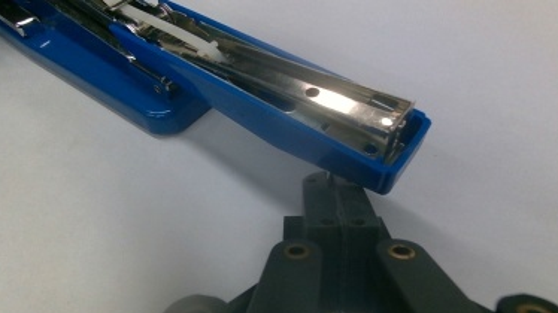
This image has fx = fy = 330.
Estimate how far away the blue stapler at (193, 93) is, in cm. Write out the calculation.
Real size ~ 4.4 cm
Opposite edges: (177, 132), (222, 25)
Apparent size = sqrt((222 - 177)**2 + (132 - 25)**2) = 116 px
Depth = focal length * real size / apparent size = 330 * 4.4 / 116 = 12.5 cm
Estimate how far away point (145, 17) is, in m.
0.119
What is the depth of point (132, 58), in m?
0.124
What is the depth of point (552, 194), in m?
0.124
